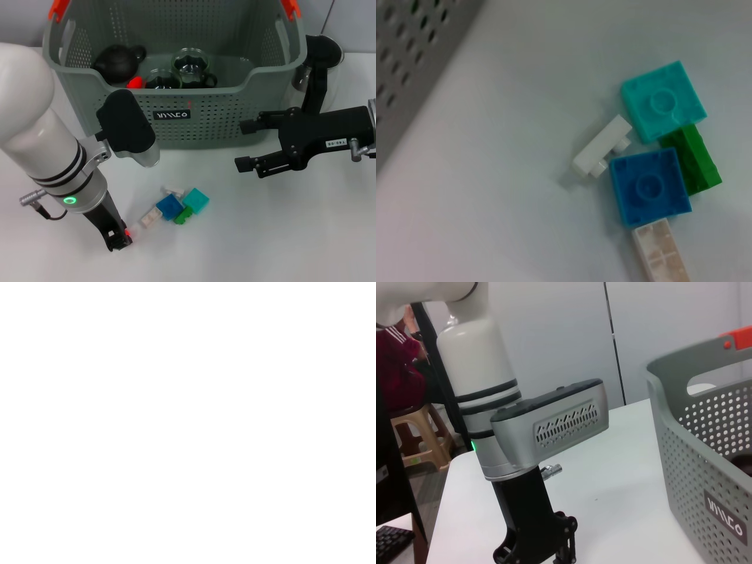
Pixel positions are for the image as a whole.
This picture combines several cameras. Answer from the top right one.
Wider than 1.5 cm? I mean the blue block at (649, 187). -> Yes.
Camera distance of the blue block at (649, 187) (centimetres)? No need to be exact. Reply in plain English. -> The z-distance from the camera to the blue block at (649, 187) is 19 cm.
